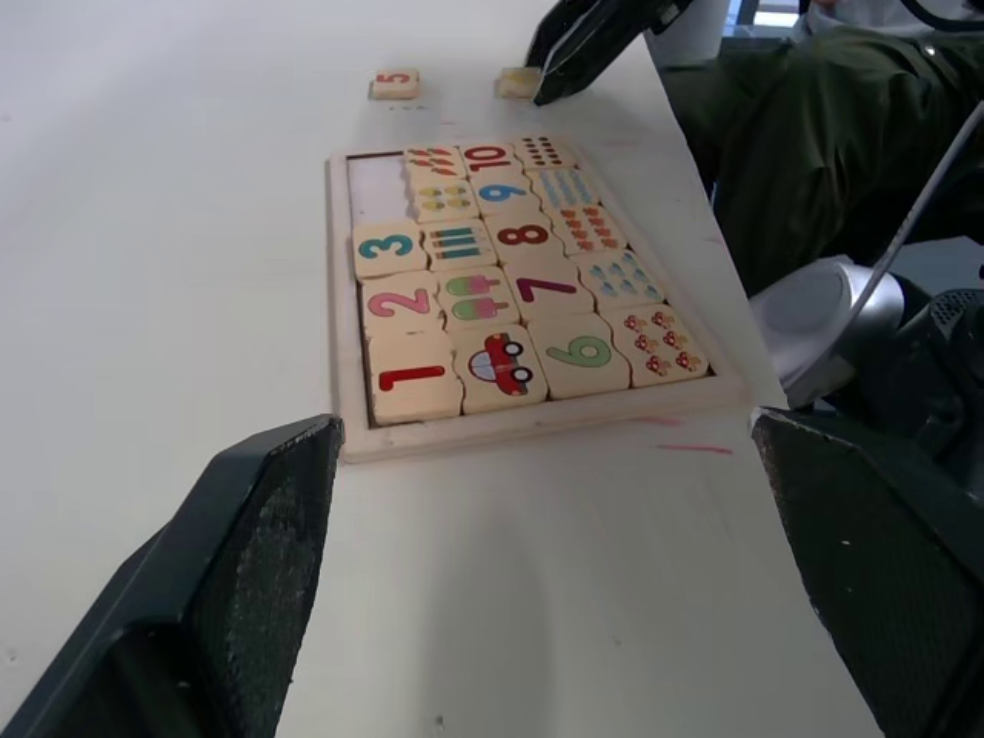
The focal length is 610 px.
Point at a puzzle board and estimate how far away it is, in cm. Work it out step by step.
Position in the image: (503, 311)
Edge pixels: (330, 311), (660, 262)
Size in the image = sqrt((660 - 330)**2 + (311 - 262)**2) = 334 px
Actual size ~ 13.2 cm
Depth = focal length * actual size / size in the image = 610 * 13.2 / 334 = 24.1 cm
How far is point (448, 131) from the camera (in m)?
0.34
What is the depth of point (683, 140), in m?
0.34
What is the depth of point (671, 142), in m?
0.33
